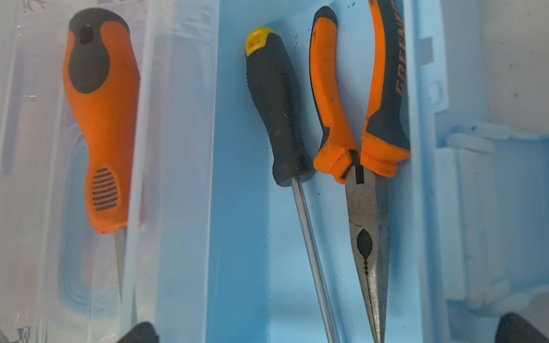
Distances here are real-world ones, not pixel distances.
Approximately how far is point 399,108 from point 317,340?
0.402 feet

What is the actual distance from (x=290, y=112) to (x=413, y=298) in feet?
0.359

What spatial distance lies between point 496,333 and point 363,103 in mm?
113

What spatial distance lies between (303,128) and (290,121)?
0.011m

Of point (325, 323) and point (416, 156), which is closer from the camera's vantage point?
point (416, 156)

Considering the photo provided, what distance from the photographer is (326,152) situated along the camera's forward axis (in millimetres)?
173

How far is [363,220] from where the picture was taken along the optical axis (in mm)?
161

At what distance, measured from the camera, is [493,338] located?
0.320ft

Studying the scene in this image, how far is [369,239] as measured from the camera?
163 millimetres

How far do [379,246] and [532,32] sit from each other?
102 mm

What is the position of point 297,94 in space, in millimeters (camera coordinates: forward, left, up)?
(207, -15, 45)

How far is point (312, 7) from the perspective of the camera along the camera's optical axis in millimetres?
204

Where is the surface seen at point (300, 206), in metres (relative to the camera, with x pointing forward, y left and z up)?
(0.199, -0.016, -0.018)

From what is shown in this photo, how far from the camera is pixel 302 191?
0.670ft

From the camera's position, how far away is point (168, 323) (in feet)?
0.390

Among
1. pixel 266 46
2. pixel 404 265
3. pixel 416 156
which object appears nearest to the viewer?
pixel 416 156

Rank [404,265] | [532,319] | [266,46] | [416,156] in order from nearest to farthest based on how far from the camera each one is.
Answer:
[416,156] < [532,319] < [404,265] < [266,46]

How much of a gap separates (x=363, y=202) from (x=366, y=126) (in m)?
0.033

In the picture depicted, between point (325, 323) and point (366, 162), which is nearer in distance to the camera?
point (366, 162)

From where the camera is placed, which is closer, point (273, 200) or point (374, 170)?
point (374, 170)

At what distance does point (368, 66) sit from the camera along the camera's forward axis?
0.176 meters

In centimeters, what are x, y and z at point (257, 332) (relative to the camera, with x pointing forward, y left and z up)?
(21.5, 0.9, -8.9)

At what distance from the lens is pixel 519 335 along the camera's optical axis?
8.3 centimetres
